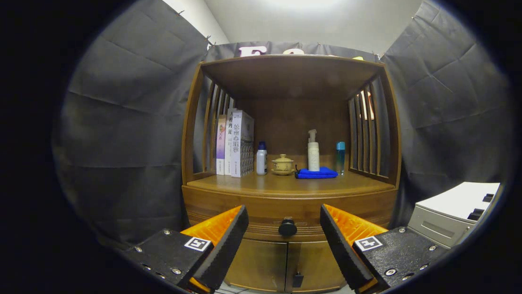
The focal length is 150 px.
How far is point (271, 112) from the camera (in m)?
0.689
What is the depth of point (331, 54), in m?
1.270
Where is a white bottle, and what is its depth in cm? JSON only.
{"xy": [311, 146], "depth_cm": 58.5}
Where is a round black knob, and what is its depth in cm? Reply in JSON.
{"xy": [286, 229], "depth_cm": 25.7}
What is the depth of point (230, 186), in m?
0.364
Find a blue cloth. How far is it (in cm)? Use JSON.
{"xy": [303, 173], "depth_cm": 49.8}
